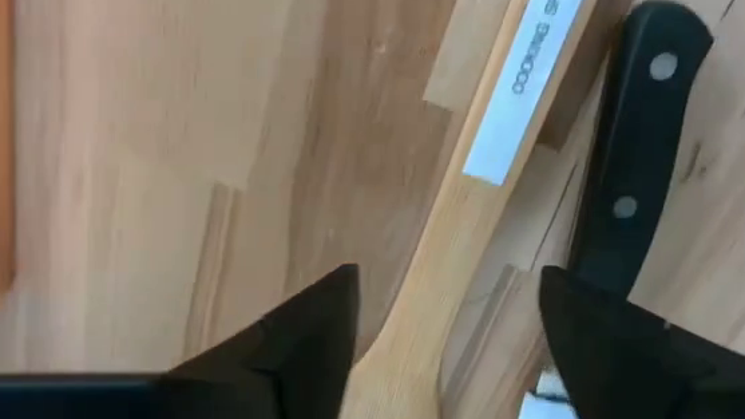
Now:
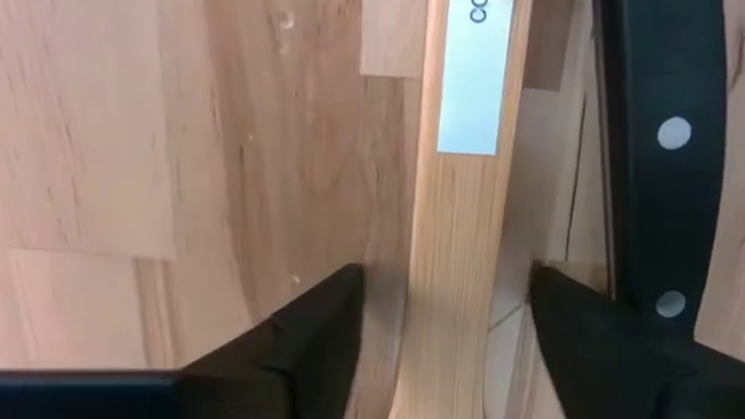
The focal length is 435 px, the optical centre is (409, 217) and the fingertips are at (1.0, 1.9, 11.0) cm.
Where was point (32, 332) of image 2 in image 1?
[118, 232]
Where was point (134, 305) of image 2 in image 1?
[205, 222]
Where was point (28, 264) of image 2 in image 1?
[131, 169]
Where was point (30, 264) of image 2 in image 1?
[132, 170]
